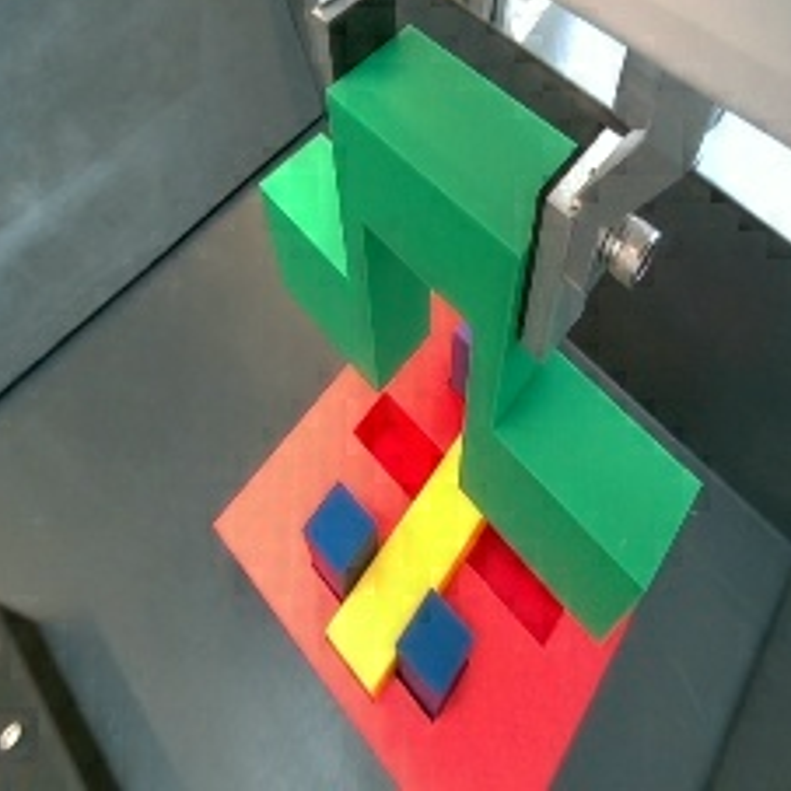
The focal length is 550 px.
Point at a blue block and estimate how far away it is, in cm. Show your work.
Location: (341, 537)
Edges: (310, 518), (369, 563)
Apparent size = √((369 - 310)² + (563 - 518)²) = 74 px
True size ≈ 4.0 cm
Distance = focal length × true size / apparent size = 550 × 4.0 / 74 = 29.7 cm
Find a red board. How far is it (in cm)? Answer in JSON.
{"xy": [519, 701], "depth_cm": 31.9}
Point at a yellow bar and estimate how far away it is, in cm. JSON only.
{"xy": [425, 551], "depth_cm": 32.5}
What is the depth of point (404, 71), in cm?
14.2
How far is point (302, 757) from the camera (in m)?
0.352
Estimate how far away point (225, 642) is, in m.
0.380
